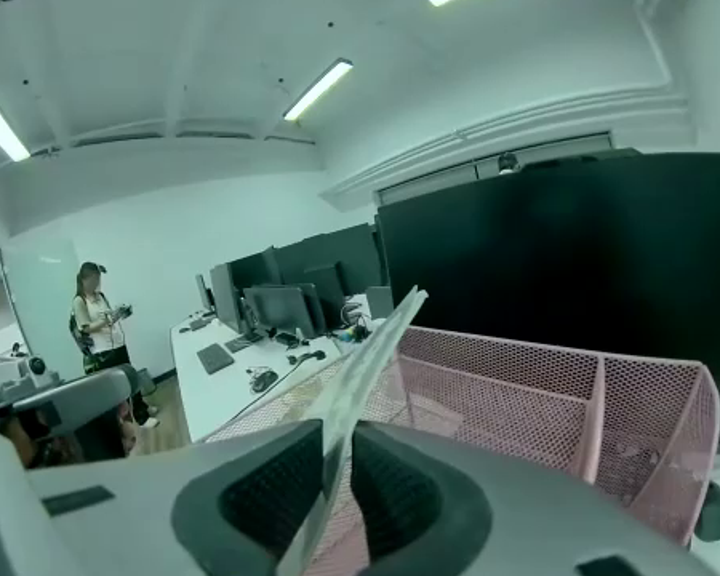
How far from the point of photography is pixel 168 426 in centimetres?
156.0

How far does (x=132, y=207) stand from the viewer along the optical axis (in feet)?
7.148

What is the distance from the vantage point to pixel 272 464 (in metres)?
0.072

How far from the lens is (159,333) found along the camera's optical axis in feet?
7.793

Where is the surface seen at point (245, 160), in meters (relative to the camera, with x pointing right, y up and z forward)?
(-1.707, 1.948, 3.191)

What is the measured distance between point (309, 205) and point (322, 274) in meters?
3.201

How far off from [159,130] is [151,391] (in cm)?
339.4

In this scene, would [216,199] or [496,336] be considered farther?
[216,199]

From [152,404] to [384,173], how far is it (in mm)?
4236

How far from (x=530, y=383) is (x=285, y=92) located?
3.786m

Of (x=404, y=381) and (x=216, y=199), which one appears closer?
(x=404, y=381)

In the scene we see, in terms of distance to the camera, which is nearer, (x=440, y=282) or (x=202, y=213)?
(x=440, y=282)

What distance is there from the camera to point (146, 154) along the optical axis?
225.0cm

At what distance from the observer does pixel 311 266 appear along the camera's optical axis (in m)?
1.169

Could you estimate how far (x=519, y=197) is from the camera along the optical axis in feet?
0.728

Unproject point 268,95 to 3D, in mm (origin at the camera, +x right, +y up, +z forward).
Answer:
(-1177, 2579, 2584)

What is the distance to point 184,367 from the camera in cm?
98.9
